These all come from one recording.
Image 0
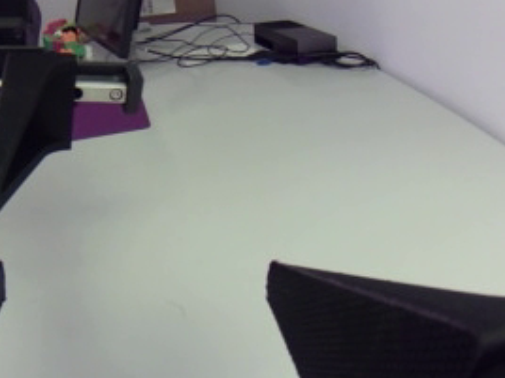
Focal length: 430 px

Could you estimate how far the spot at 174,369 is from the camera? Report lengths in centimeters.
30.5 centimeters.
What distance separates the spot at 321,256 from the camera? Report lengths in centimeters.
41.8 centimeters.
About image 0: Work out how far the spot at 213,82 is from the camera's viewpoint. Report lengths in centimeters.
87.7 centimeters.
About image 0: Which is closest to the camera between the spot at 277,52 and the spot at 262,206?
The spot at 262,206.
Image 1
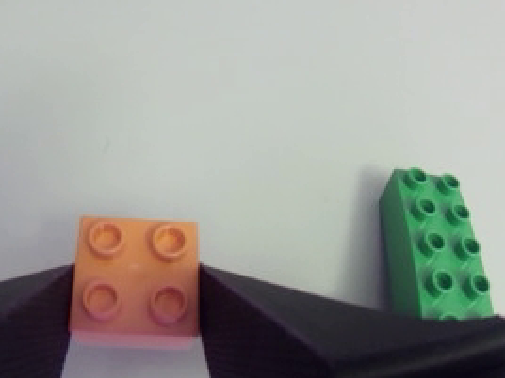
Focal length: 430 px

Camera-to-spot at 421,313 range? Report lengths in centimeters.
12.3 centimeters.
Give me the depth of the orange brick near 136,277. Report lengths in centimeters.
9.7 centimeters.
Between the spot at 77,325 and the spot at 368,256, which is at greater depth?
The spot at 368,256.
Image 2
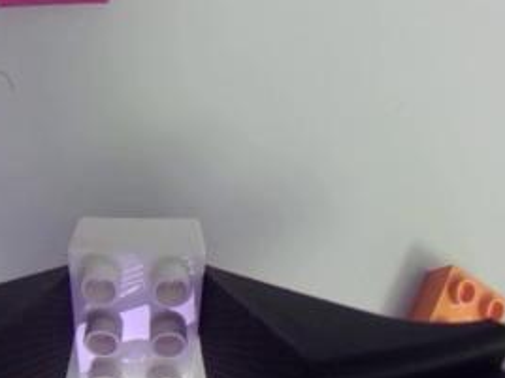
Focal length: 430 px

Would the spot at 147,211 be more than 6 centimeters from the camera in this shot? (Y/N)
Y.
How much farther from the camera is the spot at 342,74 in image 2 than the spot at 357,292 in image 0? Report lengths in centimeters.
9.8 centimeters.
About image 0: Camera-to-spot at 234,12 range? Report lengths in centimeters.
185.5 centimeters.
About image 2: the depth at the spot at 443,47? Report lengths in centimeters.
18.8 centimeters.
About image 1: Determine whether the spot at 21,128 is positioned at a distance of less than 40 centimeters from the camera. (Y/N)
Y.
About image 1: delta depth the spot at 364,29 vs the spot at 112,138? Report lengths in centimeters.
5.8 centimeters.
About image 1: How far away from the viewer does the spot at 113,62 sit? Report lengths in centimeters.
20.2 centimeters.
